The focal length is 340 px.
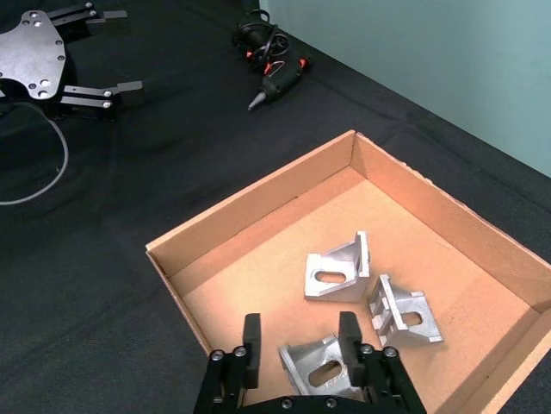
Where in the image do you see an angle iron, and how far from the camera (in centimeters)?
(312, 368), 21.2 centimeters

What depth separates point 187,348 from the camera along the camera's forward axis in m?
0.23

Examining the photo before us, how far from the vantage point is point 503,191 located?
301 millimetres

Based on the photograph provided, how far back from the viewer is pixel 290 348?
8.80 inches

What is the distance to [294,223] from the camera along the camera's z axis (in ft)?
0.94

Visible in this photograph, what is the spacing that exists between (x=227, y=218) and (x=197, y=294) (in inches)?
2.39

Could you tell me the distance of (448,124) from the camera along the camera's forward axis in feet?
1.18

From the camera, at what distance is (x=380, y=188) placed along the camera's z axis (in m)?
0.30

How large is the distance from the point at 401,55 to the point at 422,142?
1.408 feet

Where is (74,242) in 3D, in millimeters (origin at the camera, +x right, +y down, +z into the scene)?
(-169, 30, 284)

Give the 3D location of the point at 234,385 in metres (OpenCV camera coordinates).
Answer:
(-0.014, 0.063, 0.118)

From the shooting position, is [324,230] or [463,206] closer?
[463,206]

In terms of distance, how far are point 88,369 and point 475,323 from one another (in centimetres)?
26.2

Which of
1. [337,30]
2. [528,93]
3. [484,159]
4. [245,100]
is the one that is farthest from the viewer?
[337,30]

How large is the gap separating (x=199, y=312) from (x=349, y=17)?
739mm

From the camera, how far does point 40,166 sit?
1.125 feet

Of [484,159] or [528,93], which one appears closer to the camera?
[484,159]

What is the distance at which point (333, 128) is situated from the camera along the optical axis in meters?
0.36
